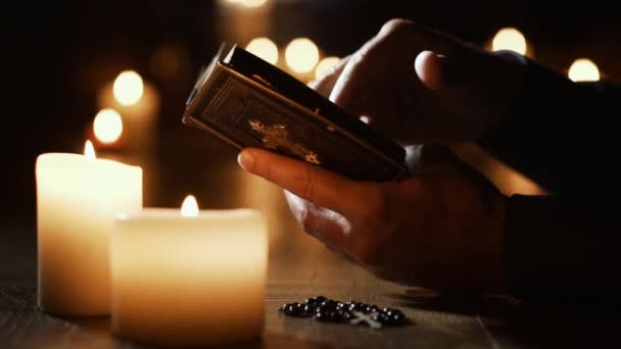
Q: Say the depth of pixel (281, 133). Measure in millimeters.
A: 883
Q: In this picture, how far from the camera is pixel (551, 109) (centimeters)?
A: 122.4
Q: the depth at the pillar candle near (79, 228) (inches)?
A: 33.4
